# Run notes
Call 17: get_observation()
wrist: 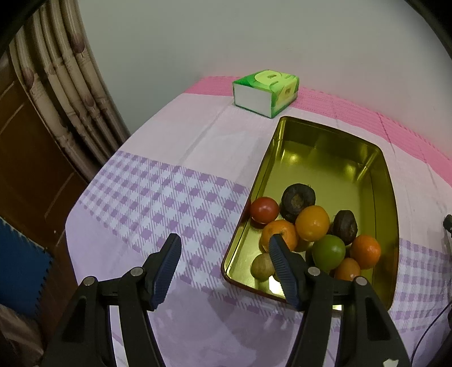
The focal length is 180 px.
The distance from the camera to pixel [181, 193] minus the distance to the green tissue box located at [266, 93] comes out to -5.7 centimeters.
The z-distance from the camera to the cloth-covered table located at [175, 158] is 27.7 centimeters.
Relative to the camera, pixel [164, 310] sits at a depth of 14.2 centimeters.
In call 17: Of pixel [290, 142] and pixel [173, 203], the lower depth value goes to pixel [173, 203].
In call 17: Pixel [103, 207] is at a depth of 23.2 centimeters.
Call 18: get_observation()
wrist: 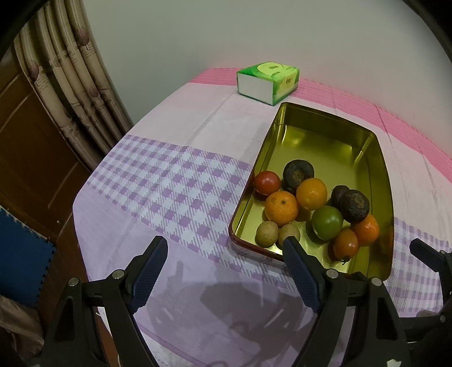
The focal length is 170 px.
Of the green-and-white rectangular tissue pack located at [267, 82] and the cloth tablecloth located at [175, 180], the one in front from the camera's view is the cloth tablecloth.
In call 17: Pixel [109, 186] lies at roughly 25.8 centimeters from the camera.
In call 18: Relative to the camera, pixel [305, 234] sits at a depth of 18.0 centimeters.
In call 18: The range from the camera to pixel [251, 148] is 26.0 centimeters.
